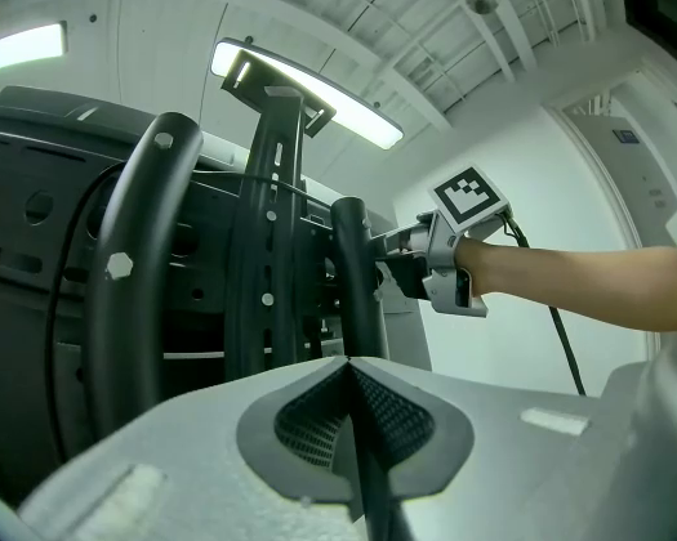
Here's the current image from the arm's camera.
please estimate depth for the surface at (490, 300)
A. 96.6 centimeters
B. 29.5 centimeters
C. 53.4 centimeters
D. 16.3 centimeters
A
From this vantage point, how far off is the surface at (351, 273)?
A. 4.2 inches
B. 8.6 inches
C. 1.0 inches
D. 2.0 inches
B
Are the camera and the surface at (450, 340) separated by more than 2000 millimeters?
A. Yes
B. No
B
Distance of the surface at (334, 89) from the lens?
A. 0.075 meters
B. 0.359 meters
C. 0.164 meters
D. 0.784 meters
D
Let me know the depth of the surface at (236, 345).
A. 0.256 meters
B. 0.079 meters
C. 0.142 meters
C
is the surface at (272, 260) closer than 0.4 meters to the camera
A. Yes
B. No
A
